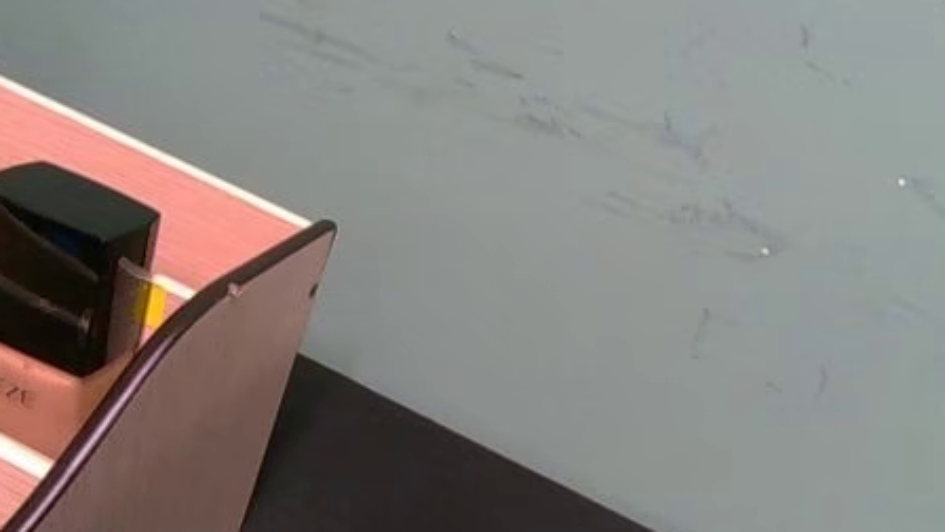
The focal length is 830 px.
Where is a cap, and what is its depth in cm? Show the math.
Pixel: (55, 245)
Edges: (41, 360), (71, 172)
Size in the image = sqrt((71 - 41)^2 + (360 - 172)^2) = 190 px
Actual size: about 4.8 cm
Distance from the camera = focal length * actual size / size in the image = 830 * 4.8 / 190 = 21.0 cm
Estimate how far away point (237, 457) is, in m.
0.280
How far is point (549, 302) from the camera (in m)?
0.423
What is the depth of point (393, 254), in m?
0.439
